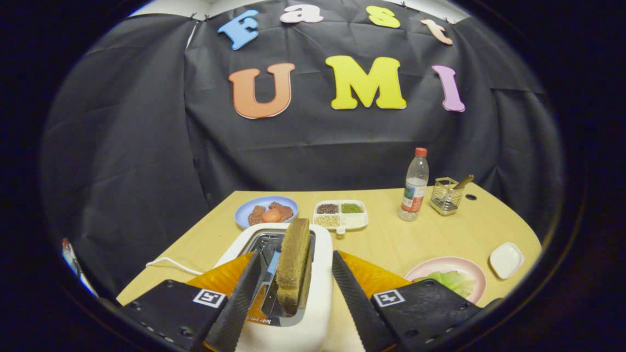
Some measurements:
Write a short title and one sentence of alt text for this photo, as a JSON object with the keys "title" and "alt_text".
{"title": "Gripper at a Food Prep Table", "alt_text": "A fisheye view of a gripper over a wooden table with plates of food, a bottle and a white appliance, in front of a black curtain with colorful letters."}
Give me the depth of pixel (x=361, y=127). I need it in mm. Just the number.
751
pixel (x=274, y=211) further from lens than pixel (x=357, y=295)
yes
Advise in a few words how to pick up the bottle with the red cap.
Grip the sides gently, keeping it upright.
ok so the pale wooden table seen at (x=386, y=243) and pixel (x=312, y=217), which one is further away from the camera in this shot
pixel (x=312, y=217)
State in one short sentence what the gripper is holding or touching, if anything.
The gripper appears to be holding a brownish, slice-like piece upright between its fingers.
